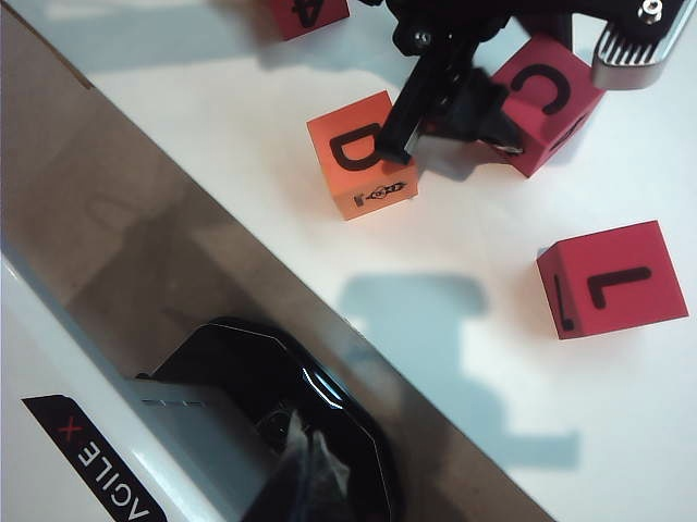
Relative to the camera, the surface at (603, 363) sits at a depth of 29.0 cm.
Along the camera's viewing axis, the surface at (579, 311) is 25.0 cm out.
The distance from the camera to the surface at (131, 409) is 33.7 cm.
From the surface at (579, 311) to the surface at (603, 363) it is 6.2 cm.
